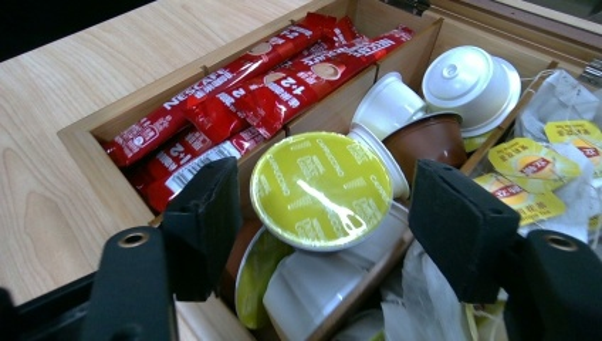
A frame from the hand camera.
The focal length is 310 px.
how far away is the glossy foil-topped capsule near <323, 192> from the camera in this shot Answer: approximately 11.2 centimetres
What's the depth of point <85, 122> in this frame? Answer: approximately 14.9 centimetres
how much farther is point <200, 101> compared to point <284, 283> Answer: approximately 3.1 centimetres
which one closer to camera, point <41, 269> or point <118, 178>? Answer: point <118, 178>
From the camera, how far is point <50, 145>? Answer: approximately 24.2 centimetres
Along the viewing direction, how far away is point <178, 64>? Answer: approximately 29.4 centimetres
